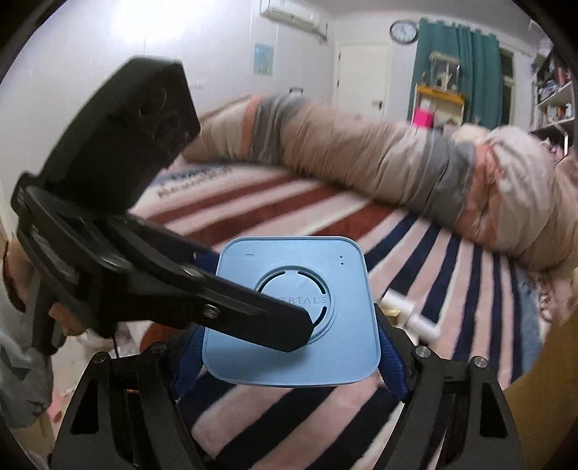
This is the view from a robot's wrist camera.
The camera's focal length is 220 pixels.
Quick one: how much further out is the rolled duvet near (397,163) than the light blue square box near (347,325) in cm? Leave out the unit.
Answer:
40.2
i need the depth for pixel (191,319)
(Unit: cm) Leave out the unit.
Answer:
6.3
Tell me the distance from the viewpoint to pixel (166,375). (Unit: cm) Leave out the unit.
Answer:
6.2
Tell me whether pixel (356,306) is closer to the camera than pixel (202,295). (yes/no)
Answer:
no
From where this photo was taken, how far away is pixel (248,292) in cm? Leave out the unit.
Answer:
7.5
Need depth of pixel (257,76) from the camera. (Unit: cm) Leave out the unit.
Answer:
200.7
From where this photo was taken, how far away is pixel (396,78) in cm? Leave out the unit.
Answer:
208.6
